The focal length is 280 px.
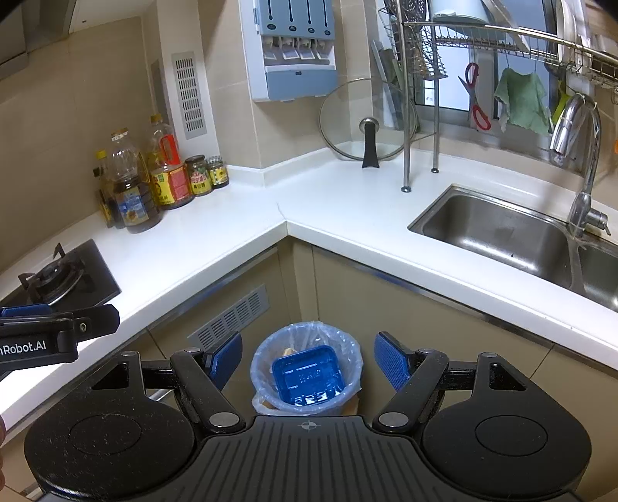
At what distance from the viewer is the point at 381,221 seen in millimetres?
611

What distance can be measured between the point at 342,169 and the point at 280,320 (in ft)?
1.76

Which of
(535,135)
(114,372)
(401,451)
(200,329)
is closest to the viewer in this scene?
(401,451)

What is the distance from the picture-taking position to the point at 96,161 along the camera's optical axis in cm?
71.3

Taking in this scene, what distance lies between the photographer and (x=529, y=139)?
0.67m

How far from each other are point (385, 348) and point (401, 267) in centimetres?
40.4

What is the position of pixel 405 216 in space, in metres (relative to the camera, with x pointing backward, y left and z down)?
(-0.624, -0.220, -0.117)

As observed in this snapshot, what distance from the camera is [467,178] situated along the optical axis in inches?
32.09

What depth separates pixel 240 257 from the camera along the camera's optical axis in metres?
0.58

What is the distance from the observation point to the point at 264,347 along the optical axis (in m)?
0.66

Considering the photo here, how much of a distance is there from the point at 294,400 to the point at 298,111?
32.78 inches

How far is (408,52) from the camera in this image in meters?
0.58

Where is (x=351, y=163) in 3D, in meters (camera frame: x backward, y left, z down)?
(-0.980, -0.155, -0.371)

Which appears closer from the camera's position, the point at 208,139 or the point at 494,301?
the point at 494,301

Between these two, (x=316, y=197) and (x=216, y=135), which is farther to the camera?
(x=216, y=135)

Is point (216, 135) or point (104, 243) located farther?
point (216, 135)

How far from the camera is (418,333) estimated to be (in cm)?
55.1

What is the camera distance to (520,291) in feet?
1.26

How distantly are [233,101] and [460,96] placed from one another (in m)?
0.81

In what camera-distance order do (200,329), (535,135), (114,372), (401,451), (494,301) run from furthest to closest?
1. (535,135)
2. (200,329)
3. (494,301)
4. (114,372)
5. (401,451)

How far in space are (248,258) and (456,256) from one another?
414mm

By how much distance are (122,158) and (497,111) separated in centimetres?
117.7

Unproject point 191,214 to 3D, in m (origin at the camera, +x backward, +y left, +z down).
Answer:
(-0.754, 0.328, -0.149)
